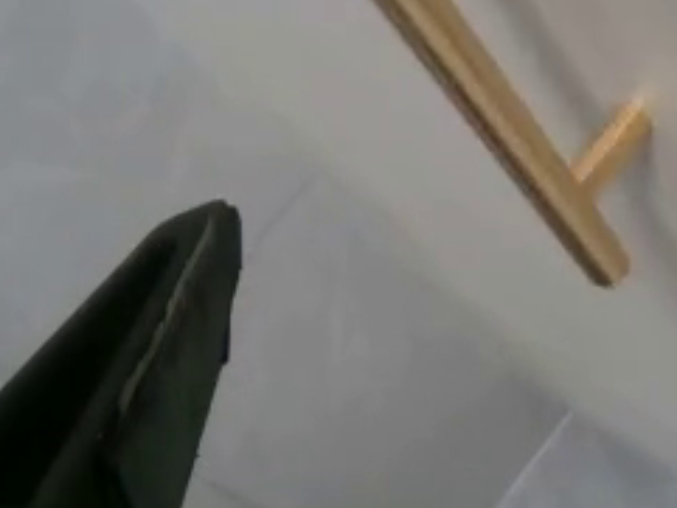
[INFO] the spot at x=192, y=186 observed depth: 60.0 centimetres
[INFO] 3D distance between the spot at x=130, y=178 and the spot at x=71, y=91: 6.1 centimetres
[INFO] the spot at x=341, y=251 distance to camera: 66.5 centimetres
